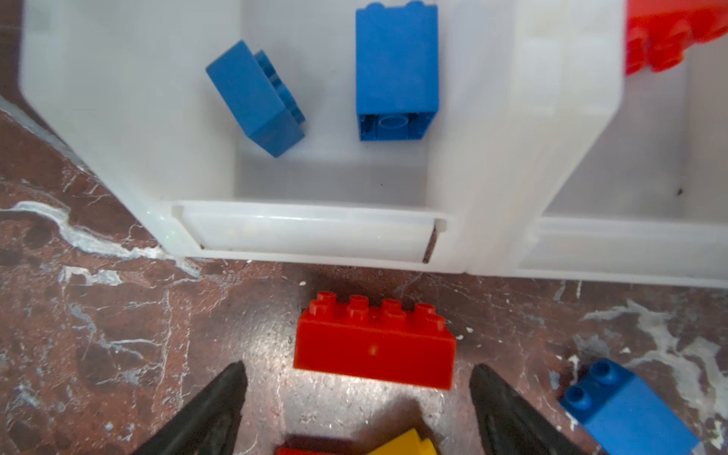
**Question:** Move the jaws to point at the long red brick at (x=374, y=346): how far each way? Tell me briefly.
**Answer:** 0.9 centimeters right and 0.2 centimeters up in the gripper's frame.

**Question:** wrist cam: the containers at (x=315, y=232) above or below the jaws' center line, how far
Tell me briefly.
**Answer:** Jog 4.4 centimeters up.

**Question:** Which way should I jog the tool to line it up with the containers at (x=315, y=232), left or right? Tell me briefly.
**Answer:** Left for the containers at (x=315, y=232).

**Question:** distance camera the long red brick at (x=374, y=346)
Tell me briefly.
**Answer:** 10.3 centimeters from the camera.

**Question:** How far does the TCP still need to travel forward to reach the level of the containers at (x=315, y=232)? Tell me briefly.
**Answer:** The containers at (x=315, y=232): 2.2 centimeters.

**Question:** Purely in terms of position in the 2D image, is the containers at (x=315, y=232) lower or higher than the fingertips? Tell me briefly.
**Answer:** In the 2D image, the containers at (x=315, y=232) appears higher than the fingertips.

